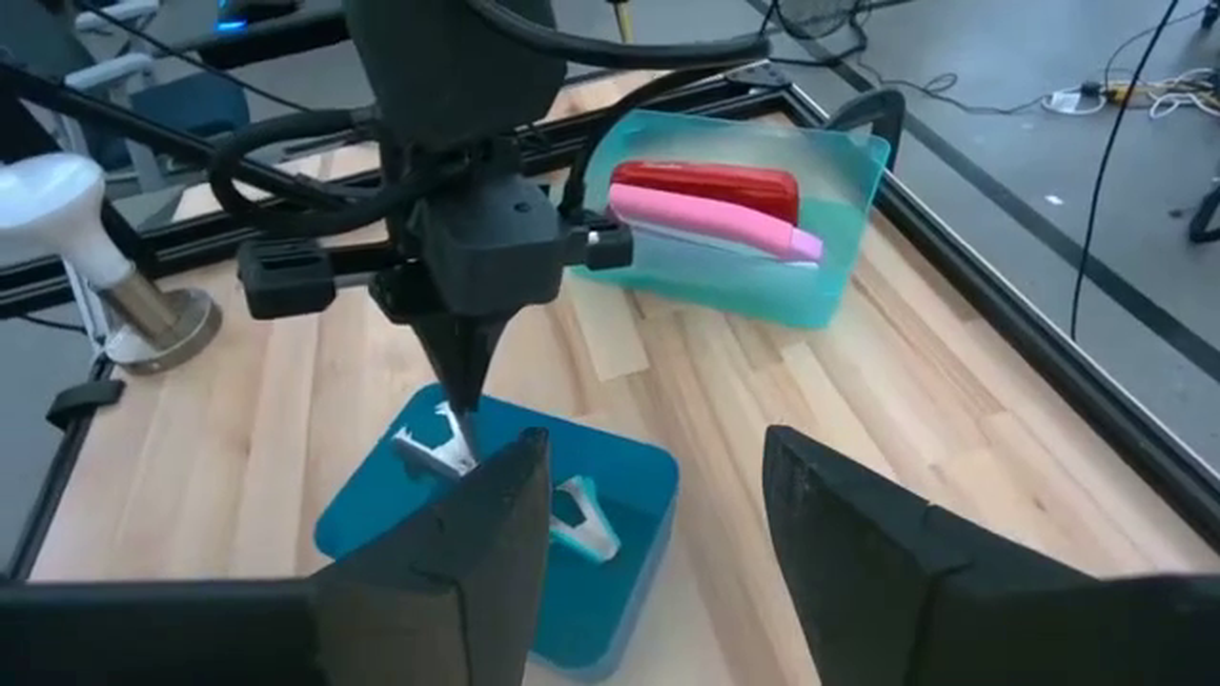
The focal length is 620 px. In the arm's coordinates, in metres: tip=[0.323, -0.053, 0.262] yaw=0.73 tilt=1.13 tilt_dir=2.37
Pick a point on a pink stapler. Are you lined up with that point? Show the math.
Pink stapler: at (734, 227)
Spot straight below the gripper: below the picture
Gap right in the picture ≈ 0.060 m
Gap up in the picture ≈ 0.335 m
Picture right, in the arm's axes = (cos(yaw), sin(yaw)) = (cos(0.73), sin(0.73)) = (0.745, 0.667)
Picture up, in the arm's axes = (-sin(yaw), cos(yaw)) = (-0.667, 0.745)
Move = gap right · picture right + gap up · picture up = 0.060 · (0.745, 0.667) + 0.335 · (-0.667, 0.745) = (-0.179, 0.290) m
Target = tip + move = (0.323, -0.053) + (-0.179, 0.290) = (0.144, 0.237) m
Length of the move = √((-0.179)² + 0.290²) = 0.341 m
Lined up (within 0.02 m)? 0.341 ≥ 0.02, so no
